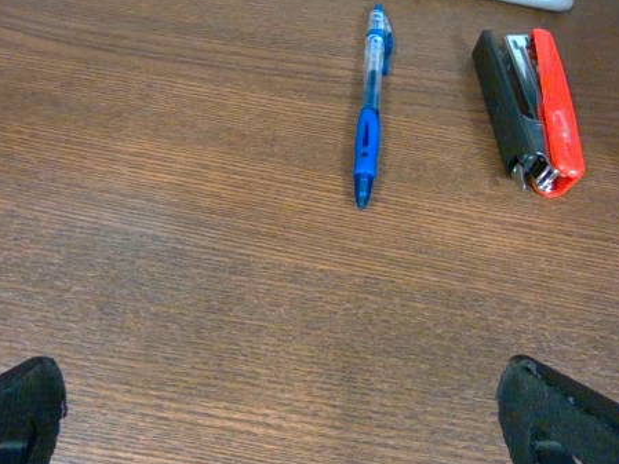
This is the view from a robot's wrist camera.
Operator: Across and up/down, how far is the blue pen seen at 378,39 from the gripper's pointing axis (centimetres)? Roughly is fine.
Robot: 5 cm right; 5 cm up
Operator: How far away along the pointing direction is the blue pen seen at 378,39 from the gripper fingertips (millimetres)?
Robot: around 205 mm
